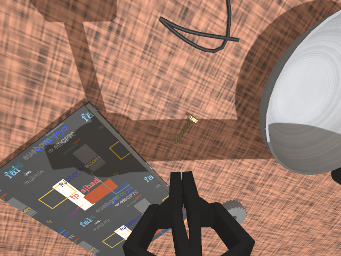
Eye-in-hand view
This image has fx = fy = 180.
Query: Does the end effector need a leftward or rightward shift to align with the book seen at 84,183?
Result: left
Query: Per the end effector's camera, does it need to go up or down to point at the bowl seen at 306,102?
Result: up
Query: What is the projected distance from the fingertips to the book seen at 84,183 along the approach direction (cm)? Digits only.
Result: 3.7
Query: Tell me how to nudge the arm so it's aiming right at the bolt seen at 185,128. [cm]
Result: right 1.1, up 1.0
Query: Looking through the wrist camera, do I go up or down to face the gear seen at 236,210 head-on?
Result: down
